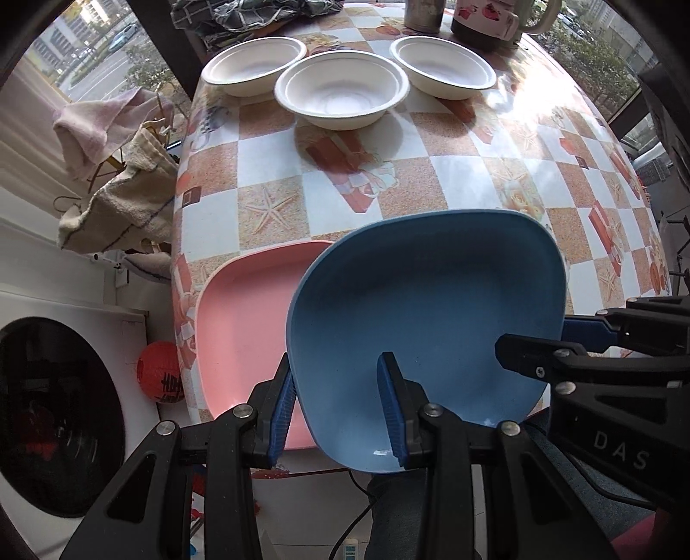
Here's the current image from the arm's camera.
Along the viewing direction, how far away is the counter at (431, 176), in metres? Don't guess: give missing if it isn't shown.
Answer: 0.221
Checking: how far is point (407, 98) from my camera right now, in metres?
Answer: 0.239
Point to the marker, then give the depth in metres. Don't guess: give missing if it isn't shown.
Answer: missing
Find the blue rounded-square plastic plate and give the pixel. Don't guess: give missing if it isn't shown.
Answer: (424, 318)
Please verify whether the lens is less than 0.4 metres from point (273, 286). (Y/N)
Answer: Y
